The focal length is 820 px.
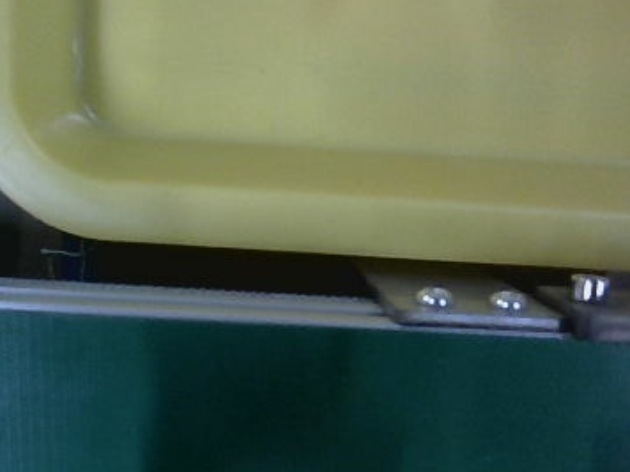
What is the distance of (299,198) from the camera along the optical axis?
7.70 inches

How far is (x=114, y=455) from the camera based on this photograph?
160 mm

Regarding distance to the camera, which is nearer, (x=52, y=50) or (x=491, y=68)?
(x=52, y=50)

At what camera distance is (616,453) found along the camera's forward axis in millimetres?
168

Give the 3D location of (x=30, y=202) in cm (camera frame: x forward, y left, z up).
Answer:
(19.0, 6.7, 0.8)

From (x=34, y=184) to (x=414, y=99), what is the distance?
10.0 centimetres

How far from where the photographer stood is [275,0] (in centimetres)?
21.6

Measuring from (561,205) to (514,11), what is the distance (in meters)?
0.054

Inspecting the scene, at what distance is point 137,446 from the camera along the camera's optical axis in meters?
0.160

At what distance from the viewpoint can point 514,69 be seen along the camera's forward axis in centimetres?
22.3

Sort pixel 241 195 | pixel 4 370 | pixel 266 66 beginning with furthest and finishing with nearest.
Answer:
pixel 266 66, pixel 241 195, pixel 4 370

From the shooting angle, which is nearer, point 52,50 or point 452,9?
point 52,50

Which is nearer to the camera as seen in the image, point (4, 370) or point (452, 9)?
point (4, 370)

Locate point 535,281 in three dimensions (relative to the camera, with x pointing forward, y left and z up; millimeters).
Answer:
(206, -53, -11)

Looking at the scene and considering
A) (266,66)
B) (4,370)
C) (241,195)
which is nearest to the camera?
(4,370)

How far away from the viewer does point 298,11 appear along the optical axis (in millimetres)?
217

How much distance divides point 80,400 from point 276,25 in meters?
0.111

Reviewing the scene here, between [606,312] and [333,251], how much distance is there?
6.2cm

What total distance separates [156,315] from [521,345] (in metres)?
0.071

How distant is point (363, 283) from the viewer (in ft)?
0.658

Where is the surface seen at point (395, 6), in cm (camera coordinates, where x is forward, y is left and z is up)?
(21.9, -2.0, 5.8)

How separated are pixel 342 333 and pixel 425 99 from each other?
86 mm

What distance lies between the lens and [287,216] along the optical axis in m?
0.195
